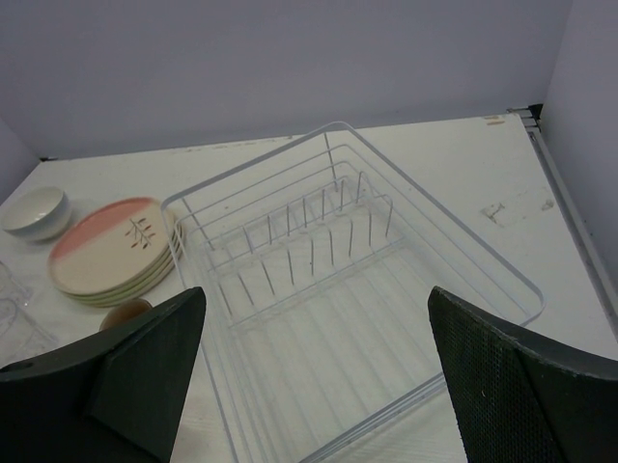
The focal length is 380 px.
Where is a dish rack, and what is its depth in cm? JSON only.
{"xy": [319, 250], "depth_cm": 57.5}
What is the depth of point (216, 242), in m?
0.628
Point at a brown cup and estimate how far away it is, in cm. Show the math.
Position in the image: (127, 311)
Edges: (102, 323), (147, 301)
Span in pixels = √((147 − 102)² + (323 − 301)²) = 50 px
Physical span ≈ 5.8 cm
Depth = focal length × physical span ÷ span in pixels = 380 × 5.8 ÷ 50 = 44.1 cm
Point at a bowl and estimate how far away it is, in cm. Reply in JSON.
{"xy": [40, 216], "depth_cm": 67.0}
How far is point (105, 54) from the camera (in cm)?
73.2
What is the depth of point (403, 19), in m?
0.627
